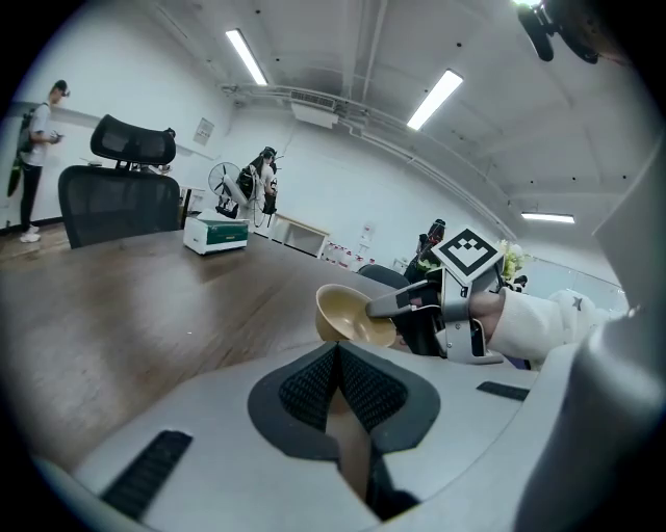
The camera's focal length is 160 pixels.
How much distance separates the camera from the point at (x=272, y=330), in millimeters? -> From where the picture was taken, the point at (x=272, y=330) is about 200 millimeters away.
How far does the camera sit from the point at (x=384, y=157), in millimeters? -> The point at (x=384, y=157) is at a depth of 2804 millimeters.
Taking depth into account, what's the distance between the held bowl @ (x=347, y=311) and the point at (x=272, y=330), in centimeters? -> The Euclidean distance from the held bowl @ (x=347, y=311) to the point at (x=272, y=330) measures 11.5 centimeters.
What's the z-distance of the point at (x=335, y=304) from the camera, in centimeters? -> Relative to the camera, the point at (x=335, y=304) sits at a depth of 23.6 centimeters.
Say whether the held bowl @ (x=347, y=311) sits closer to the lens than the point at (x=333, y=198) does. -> Yes
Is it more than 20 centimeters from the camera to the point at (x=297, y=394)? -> No
